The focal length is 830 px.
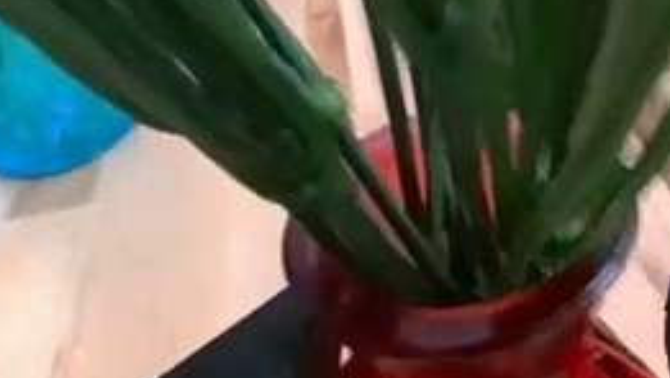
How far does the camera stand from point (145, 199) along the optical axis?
0.970ft

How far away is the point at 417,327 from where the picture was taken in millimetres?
86

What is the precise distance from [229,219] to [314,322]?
0.186 metres

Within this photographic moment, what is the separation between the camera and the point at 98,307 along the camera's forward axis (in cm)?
25.8

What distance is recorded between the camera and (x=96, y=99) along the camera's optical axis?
31.4cm

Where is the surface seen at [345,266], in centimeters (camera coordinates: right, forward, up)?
(0.1, 9.1, -0.8)

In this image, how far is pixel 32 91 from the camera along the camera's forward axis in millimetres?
302

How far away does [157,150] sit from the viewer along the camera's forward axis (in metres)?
0.317

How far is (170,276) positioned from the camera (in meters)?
0.261

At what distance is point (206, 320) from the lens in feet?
0.794

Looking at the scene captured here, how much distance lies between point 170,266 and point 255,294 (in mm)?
34

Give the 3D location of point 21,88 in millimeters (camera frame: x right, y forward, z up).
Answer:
(-106, 301, 35)

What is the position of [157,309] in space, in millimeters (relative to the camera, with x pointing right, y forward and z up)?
(-50, 251, -35)

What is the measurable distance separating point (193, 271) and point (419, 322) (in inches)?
7.14

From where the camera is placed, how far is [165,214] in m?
0.286

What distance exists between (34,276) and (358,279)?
0.210m
